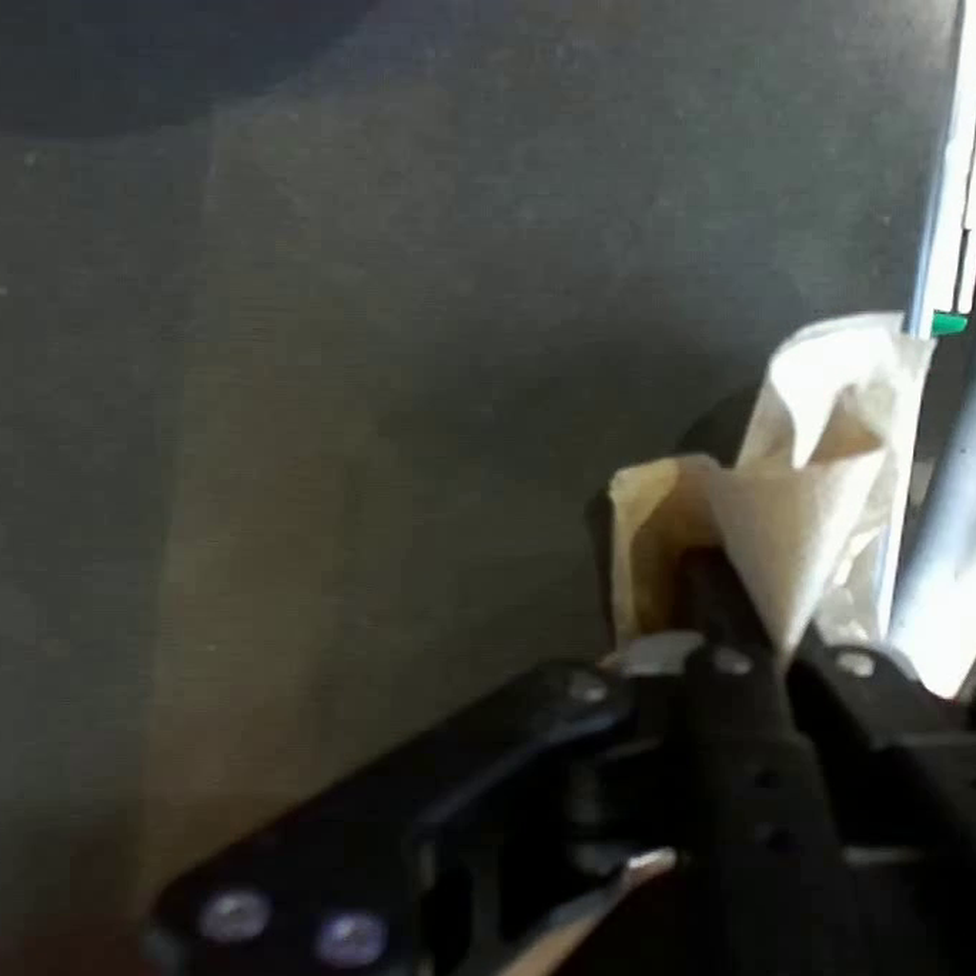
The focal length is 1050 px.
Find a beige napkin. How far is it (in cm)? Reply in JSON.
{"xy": [794, 508], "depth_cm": 13.8}
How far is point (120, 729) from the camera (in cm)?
18.3
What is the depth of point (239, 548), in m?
0.179
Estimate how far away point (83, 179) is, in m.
0.175
